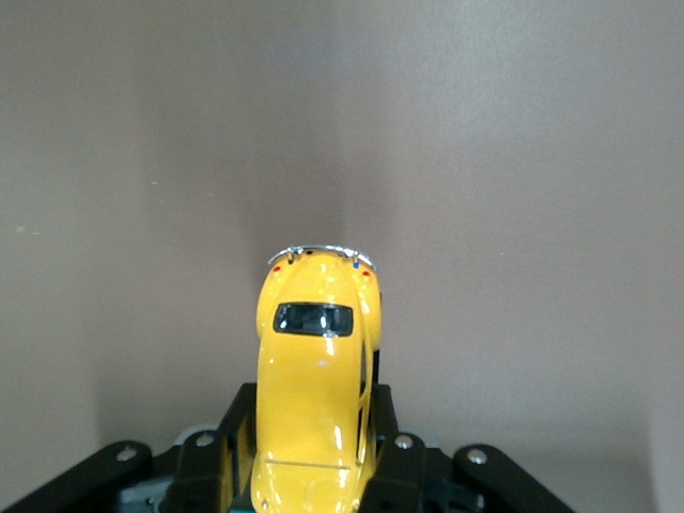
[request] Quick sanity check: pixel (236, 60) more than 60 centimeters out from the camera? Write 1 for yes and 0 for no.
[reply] 0
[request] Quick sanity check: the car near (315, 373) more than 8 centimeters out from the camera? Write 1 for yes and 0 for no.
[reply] 1
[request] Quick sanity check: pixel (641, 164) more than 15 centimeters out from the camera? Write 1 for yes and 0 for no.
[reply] 1
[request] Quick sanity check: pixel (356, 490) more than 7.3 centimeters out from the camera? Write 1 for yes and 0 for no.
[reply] 1
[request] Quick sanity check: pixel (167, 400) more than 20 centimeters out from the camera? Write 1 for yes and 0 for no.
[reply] 1
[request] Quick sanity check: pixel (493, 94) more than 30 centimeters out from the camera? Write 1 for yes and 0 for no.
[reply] 0
